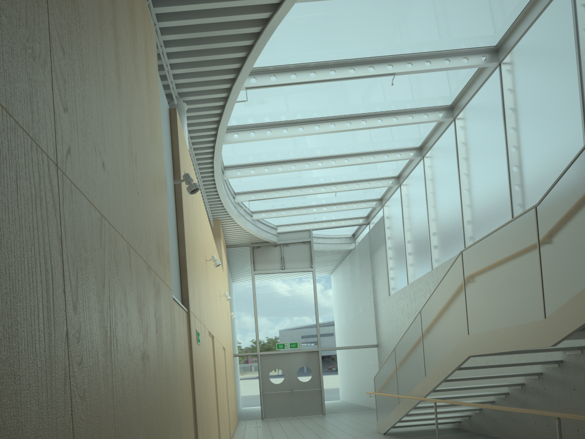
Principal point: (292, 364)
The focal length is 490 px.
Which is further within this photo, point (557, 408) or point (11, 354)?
point (557, 408)

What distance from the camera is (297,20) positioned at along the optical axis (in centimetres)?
625

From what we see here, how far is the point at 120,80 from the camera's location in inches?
101

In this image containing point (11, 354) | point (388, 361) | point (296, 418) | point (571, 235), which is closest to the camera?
point (11, 354)

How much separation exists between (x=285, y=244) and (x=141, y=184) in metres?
13.2

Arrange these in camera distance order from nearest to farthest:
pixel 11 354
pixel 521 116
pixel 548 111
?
pixel 11 354, pixel 548 111, pixel 521 116

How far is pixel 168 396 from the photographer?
3.35 metres

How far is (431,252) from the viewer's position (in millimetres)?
10877

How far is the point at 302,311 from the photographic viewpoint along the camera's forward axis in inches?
621

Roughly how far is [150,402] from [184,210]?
2.93 metres

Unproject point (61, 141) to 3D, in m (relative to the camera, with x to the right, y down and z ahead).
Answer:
(-0.78, -0.75, 1.64)

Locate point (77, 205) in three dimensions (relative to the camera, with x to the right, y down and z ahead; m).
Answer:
(-0.78, -0.58, 1.75)

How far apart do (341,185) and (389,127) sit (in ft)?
11.1

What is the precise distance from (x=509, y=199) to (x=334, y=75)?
336cm

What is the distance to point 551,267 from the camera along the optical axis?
4.10 m

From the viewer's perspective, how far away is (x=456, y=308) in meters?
6.04

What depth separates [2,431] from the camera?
1.13 m

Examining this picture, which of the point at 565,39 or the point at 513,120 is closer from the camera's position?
the point at 565,39

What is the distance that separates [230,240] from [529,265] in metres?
11.8

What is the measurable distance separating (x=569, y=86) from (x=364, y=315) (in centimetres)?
1015

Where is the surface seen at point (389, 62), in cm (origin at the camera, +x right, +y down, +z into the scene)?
(149, -462, 740)

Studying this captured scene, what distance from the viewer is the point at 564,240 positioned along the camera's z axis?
3.90 m

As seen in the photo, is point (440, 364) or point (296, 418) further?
point (296, 418)
